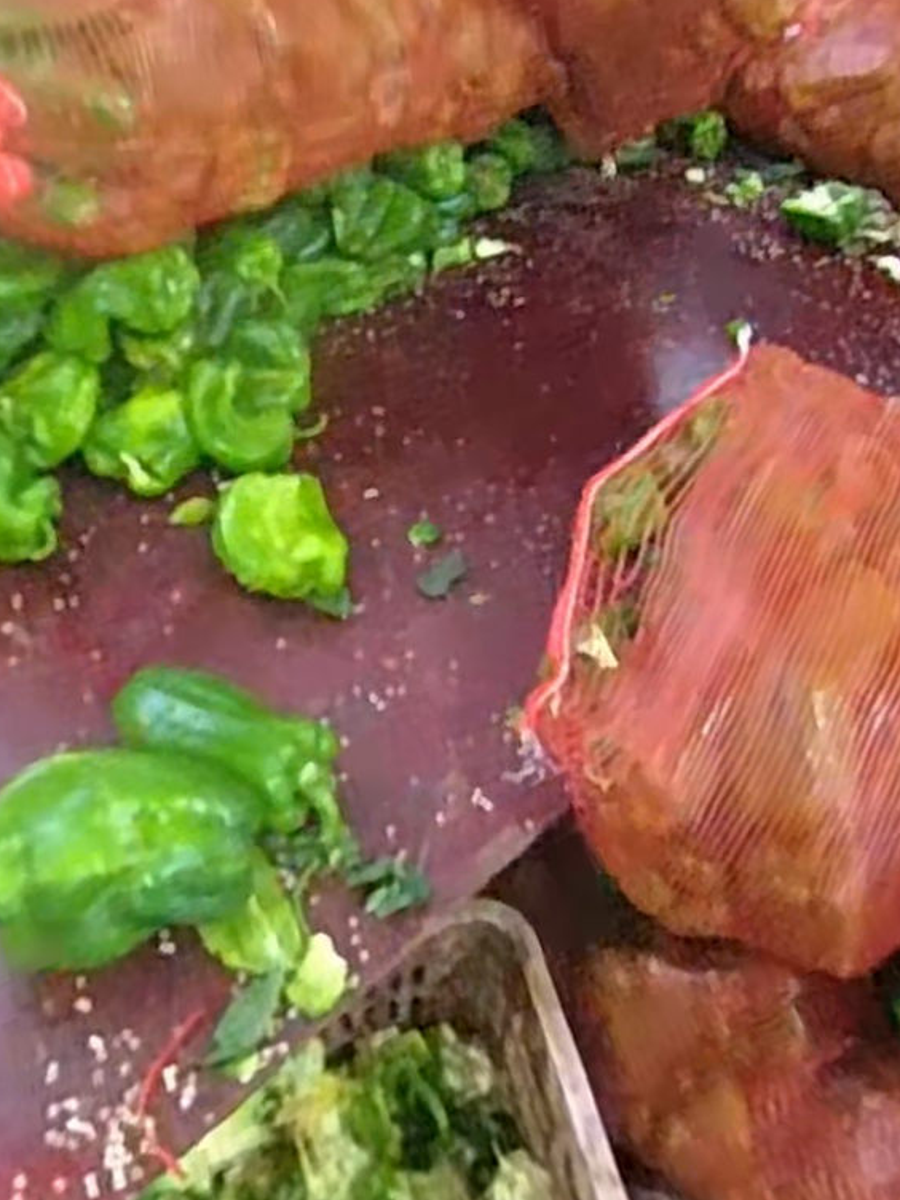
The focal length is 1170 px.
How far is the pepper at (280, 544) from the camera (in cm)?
93.5
